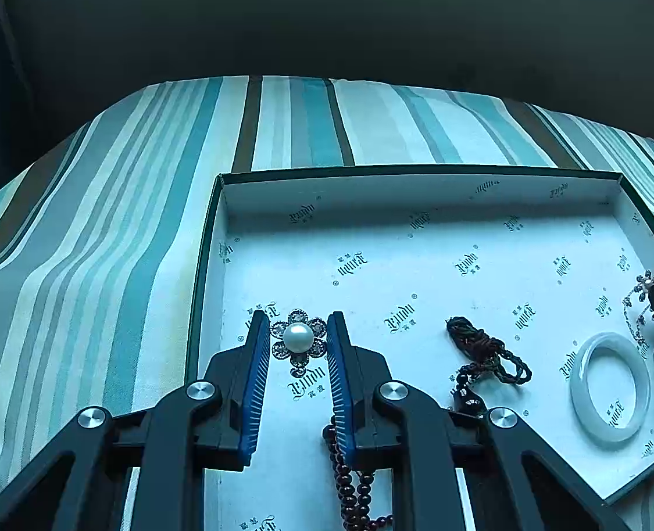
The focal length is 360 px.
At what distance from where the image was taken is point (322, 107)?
1.124 feet

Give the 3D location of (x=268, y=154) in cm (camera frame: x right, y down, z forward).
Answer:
(-5.0, -9.5, 29.3)

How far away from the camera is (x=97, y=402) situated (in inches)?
5.85

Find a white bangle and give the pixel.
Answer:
[610,386]

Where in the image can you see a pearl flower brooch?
(299, 338)

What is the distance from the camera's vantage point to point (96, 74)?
53.0cm

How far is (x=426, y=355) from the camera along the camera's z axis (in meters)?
0.176

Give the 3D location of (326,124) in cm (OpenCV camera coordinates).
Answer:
(0.1, -13.5, 32.2)

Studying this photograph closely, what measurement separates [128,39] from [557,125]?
2.367ft

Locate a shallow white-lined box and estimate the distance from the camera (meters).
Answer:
[415, 200], 0.226 meters

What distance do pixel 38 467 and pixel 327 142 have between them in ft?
0.984

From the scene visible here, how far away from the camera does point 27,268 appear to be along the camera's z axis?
19.6cm

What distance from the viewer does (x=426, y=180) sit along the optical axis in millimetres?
217

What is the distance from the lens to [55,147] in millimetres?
321

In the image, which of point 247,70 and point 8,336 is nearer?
point 8,336

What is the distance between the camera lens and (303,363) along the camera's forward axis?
0.171 metres

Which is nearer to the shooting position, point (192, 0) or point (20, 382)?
point (20, 382)

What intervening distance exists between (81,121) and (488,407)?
86.4cm

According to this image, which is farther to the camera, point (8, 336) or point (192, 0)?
point (192, 0)

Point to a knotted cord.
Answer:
(487, 351)

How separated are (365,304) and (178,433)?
139mm
